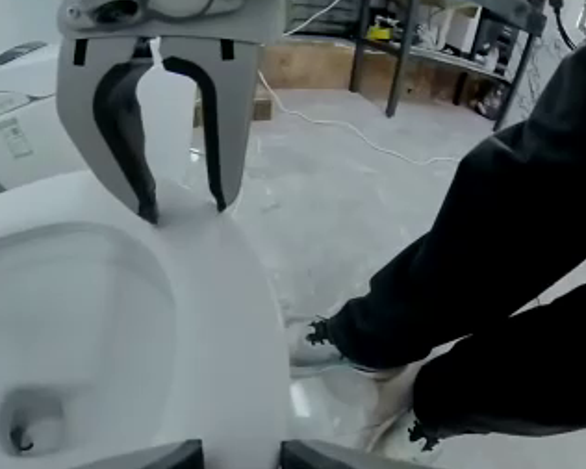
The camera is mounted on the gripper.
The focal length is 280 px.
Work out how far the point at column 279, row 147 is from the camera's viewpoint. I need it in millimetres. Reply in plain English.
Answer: Measured from the camera, the point at column 279, row 147 is 1140 mm away.
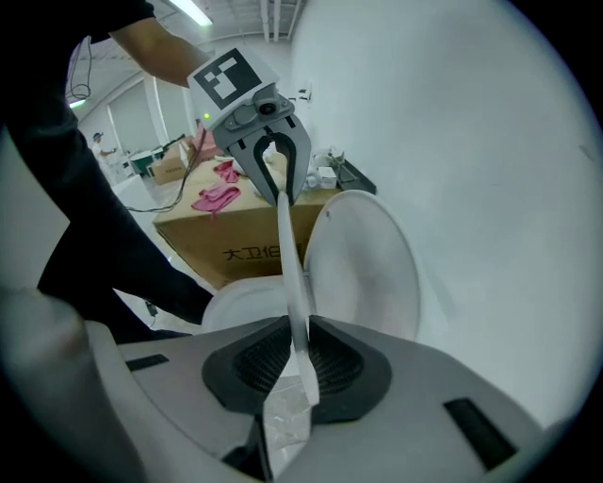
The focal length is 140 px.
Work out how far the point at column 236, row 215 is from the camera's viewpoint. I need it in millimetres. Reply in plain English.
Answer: Measured from the camera, the point at column 236, row 215 is 460 mm away.
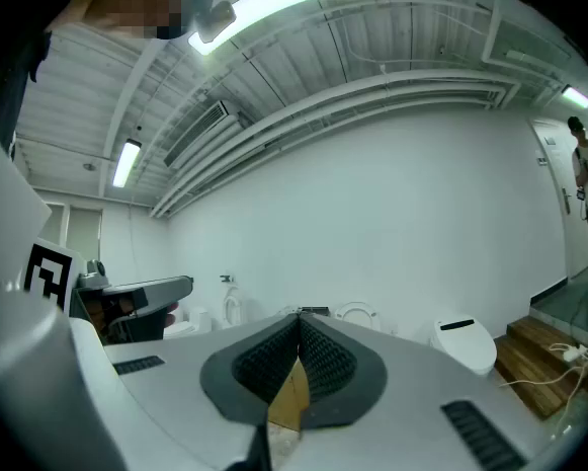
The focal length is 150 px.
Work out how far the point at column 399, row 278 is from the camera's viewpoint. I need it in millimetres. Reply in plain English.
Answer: Measured from the camera, the point at column 399, row 278 is 1191 mm away.
